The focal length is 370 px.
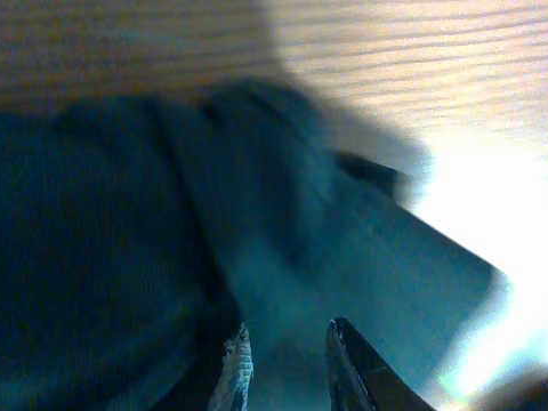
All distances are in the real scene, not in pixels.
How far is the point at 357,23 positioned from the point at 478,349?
0.759 ft

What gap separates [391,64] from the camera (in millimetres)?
139

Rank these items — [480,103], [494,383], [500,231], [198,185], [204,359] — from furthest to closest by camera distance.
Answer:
[494,383], [500,231], [480,103], [198,185], [204,359]

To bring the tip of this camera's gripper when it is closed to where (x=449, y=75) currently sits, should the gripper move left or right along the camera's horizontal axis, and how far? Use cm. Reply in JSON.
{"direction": "right", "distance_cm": 7.0}

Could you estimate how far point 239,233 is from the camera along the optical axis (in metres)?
0.144

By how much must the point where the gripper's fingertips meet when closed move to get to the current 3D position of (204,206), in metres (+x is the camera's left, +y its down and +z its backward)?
(0.028, -0.034, -0.041)

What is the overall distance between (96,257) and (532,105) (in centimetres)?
20.4

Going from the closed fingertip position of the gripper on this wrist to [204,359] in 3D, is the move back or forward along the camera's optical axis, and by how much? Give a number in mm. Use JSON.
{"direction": "back", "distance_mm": 24}

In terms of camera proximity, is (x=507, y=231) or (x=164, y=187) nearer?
(x=164, y=187)

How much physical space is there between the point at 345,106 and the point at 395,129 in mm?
27

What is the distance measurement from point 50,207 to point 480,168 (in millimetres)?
183

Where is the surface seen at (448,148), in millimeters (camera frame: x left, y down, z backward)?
(-80, -26, -166)

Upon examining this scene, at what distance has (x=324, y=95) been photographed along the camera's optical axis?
134 millimetres

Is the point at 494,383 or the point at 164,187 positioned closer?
the point at 164,187

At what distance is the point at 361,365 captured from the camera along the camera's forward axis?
6.8 centimetres

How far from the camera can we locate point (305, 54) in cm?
12.5

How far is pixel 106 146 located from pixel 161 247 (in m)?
0.039

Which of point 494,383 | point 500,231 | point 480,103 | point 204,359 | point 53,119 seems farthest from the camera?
point 494,383

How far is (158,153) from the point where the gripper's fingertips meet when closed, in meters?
0.072

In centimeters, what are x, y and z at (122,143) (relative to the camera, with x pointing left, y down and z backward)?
(4.8, -2.0, -12.0)

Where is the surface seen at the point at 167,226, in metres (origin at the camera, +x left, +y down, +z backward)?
(0.038, 0.008, -0.134)

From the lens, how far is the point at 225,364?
73 millimetres

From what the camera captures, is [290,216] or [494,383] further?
[494,383]

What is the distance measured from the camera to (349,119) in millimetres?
141

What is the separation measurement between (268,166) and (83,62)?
0.066 m

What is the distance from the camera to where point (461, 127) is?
0.538 ft

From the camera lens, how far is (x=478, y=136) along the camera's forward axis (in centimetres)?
17.0
